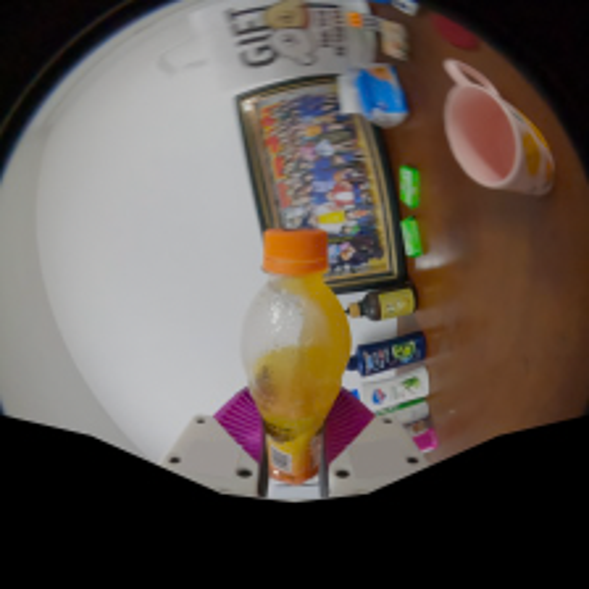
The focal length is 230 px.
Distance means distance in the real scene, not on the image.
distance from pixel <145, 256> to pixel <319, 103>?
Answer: 709 millimeters.
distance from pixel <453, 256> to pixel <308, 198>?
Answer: 364 millimeters.
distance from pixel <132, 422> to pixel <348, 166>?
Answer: 1702 millimeters.
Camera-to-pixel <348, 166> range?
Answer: 489 millimeters.
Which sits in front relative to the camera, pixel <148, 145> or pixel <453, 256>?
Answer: Pixel <453, 256>.
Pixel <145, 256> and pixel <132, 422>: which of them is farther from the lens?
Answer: Pixel <132, 422>.
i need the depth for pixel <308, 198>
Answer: 537 millimeters.
